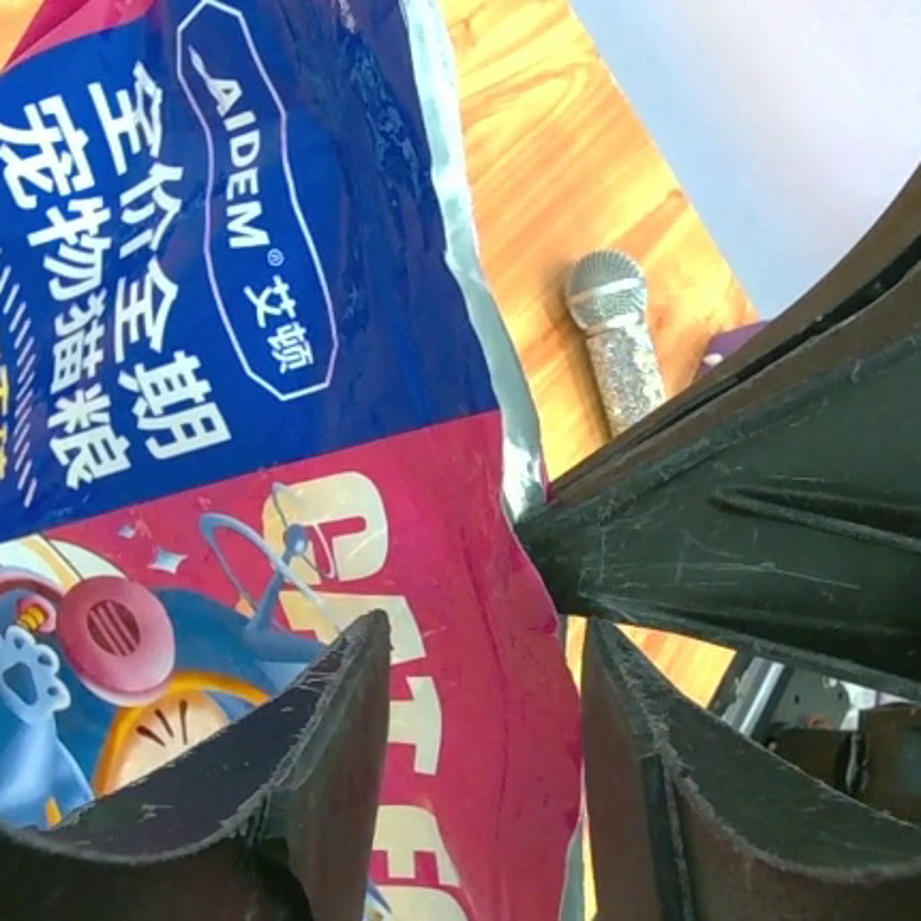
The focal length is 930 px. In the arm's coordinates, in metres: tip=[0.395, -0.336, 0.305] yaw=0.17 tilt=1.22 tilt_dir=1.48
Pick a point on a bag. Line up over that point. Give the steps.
Bag: pixel (131, 433)
Spot straight below the gripper: (483, 630)
Gap right in the image ≈ -0.039 m
Gap up in the image ≈ 0.046 m
Image right, in the arm's axes = (cos(yaw), sin(yaw)) = (cos(0.17), sin(0.17)) = (0.986, 0.169)
Image up, in the arm's axes = (-sin(yaw), cos(yaw)) = (-0.169, 0.986)
Move = gap right · image right + gap up · image up = -0.039 · (0.986, 0.169) + 0.046 · (-0.169, 0.986) = (-0.046, 0.039) m
Target = tip + move = (0.395, -0.336) + (-0.046, 0.039) = (0.349, -0.297) m
Distance to move = √((-0.046)² + 0.039²) = 0.060 m
Lined up already (within 0.02 m)? 0.060 ≥ 0.02, so no
